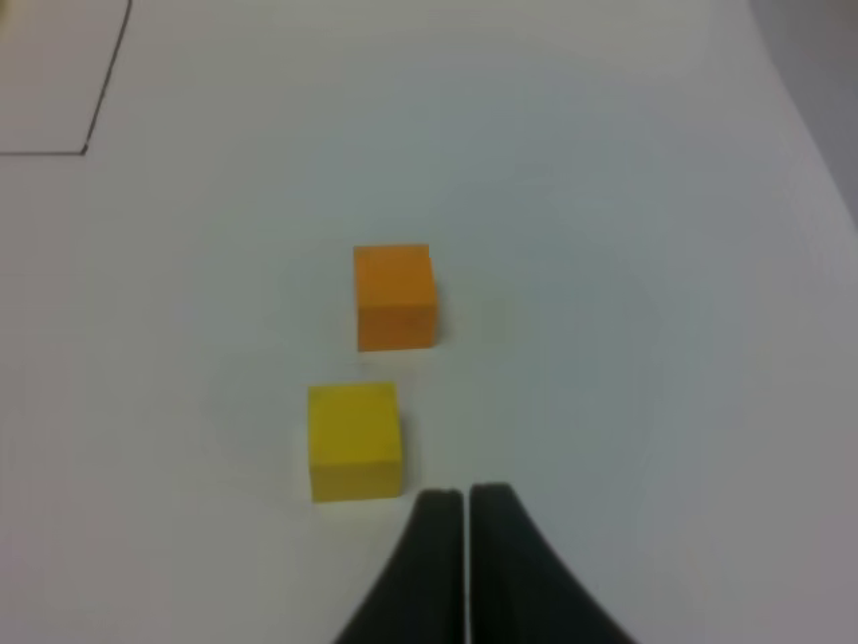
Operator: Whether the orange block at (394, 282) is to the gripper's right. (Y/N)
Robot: N
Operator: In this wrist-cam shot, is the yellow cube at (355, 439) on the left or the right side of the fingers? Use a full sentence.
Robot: Compared with the jaws, the yellow cube at (355, 439) is off to the left.
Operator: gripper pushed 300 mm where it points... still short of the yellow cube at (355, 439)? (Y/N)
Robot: N
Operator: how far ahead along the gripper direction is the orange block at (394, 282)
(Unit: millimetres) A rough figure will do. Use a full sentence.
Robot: Projected onto the approach axis, the distance from the fingertips to the orange block at (394, 282) comes to 292 mm.
